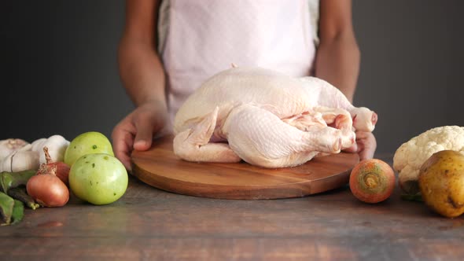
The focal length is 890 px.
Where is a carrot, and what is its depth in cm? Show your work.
Position in the image: (372, 181)
Edges: (350, 185), (394, 177)
Size in the image = sqrt((394 - 350)^2 + (185 - 177)^2) = 45 px
Real size ≈ 5.4 cm
Depth = focal length * real size / size in the image = 890 * 5.4 / 45 = 106.8 cm
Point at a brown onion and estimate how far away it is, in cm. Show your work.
Position in the image: (48, 188)
Edges: (34, 175), (64, 204)
Size in the image = sqrt((64 - 34)^2 + (204 - 175)^2) = 42 px
Real size ≈ 5.0 cm
Depth = focal length * real size / size in the image = 890 * 5.0 / 42 = 106.0 cm
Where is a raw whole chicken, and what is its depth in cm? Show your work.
Position in the image: (266, 119)
Edges: (174, 122), (376, 115)
Size in the image = sqrt((376 - 174)^2 + (122 - 115)^2) = 202 px
Real size ≈ 27.3 cm
Depth = focal length * real size / size in the image = 890 * 27.3 / 202 = 120.3 cm
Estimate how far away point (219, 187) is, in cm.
111.2
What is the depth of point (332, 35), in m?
1.602
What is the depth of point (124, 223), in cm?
101.2
